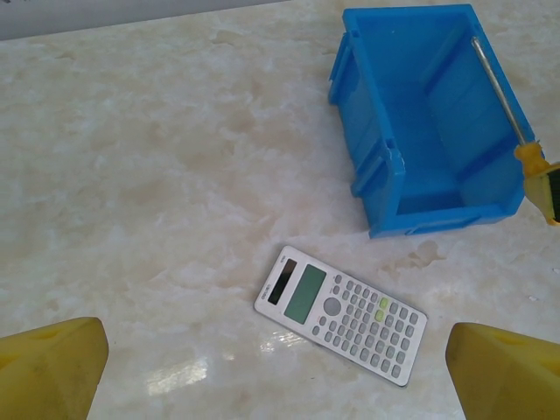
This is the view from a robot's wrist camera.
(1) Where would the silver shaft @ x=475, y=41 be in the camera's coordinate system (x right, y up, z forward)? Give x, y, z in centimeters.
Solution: (22.4, 19.1, 37.8)
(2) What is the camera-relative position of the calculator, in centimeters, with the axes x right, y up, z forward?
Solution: (5.5, -9.7, 35.5)
